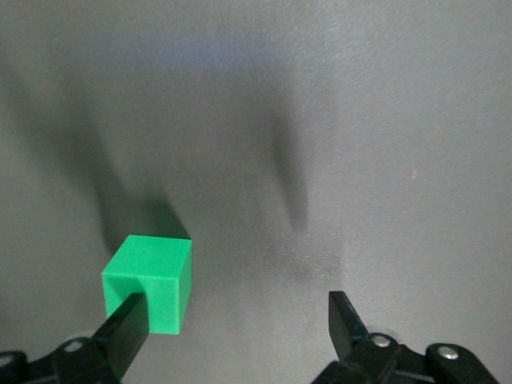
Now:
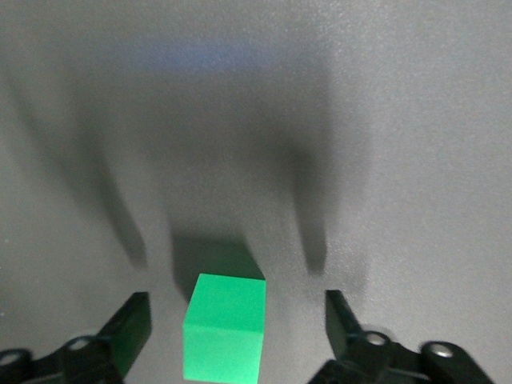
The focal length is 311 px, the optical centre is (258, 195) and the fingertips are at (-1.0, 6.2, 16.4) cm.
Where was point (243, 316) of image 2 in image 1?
[162, 266]
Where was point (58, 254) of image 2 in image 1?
out of view
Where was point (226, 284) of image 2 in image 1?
[153, 242]
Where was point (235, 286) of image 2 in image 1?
[161, 243]
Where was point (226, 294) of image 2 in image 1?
[151, 250]
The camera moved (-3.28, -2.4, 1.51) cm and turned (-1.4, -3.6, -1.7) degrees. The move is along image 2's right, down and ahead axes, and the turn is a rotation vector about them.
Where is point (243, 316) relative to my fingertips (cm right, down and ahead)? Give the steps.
Match in image 1: (162, 266)
Lens distortion: small
Corrected for the turn = (162, 266) rotated by (1.4, 3.6, 1.7) degrees = (182, 254)
Parallax in y = 254 − 316 = -62 px
Pixels from centre = 254 − 195 = 59 px
Depth = (focal length × move down − pixels from centre × move ahead) ÷ parallax = (311 × (-2.4) − 59 × 1.51) ÷ (-62) = (-746.4 − 89.09) ÷ (-62) = -835.49 ÷ (-62) = 13.5 cm
Right of the camera = (x − centre x) × depth ÷ focal length = (243 − 258) × 13.5 ÷ 311 = -0.7 cm
Down from the camera = (y − centre y) × depth ÷ focal length = (316 − 195) × 13.5 ÷ 311 = 5.3 cm
From the fingertips = (right, down, depth) − fingertips = (-0.7, 5.3, 13.5) − (-1.0, 6.2, 16.4) = (0.3, -0.9, -2.9) cm
Between the fingers? maybe
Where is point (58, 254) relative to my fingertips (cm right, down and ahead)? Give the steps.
Match in image 1: out of view, so can't triangulate
Depth by eye ≈ 15.7 cm
Right of the camera = (x − centre x) × depth ÷ focal length = (58 − 258) × 15.7 ÷ 311 = -10.1 cm
Down from the camera = (y − centre y) × depth ÷ focal length = (254 − 195) × 15.7 ÷ 311 = 3.0 cm
From the fingertips = (right, down, depth) − fingertips = (-10.1, 3.0, 15.7) − (-1.0, 6.2, 16.4) = (-9.1, -3.2, -0.7) cm
Between the fingers? no
